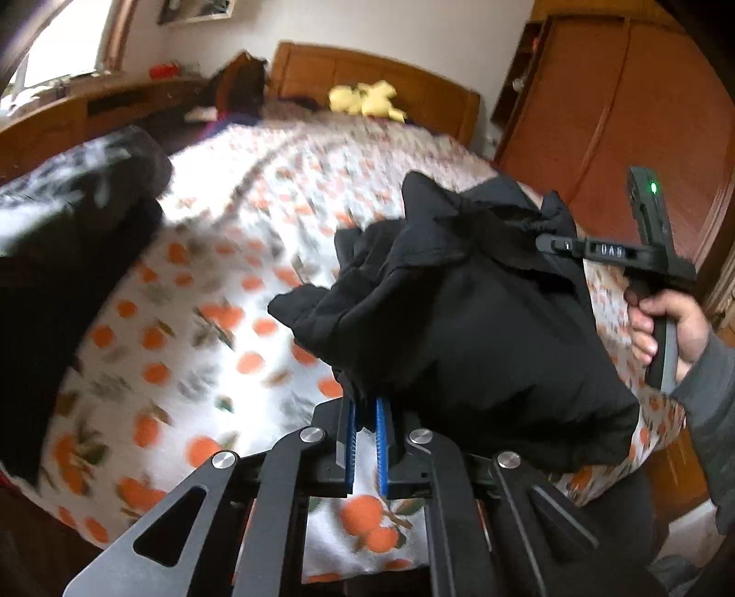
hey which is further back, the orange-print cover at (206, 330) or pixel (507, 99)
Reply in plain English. I'd go with pixel (507, 99).
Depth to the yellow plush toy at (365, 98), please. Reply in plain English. Estimated at 139 cm.
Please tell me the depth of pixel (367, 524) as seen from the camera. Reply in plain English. 13 cm or so.
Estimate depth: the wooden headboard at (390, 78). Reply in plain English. About 143 cm from the camera.
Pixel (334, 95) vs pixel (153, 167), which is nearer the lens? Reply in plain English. It's pixel (153, 167).
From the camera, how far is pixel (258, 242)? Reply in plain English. Roughly 33 cm from the viewpoint.
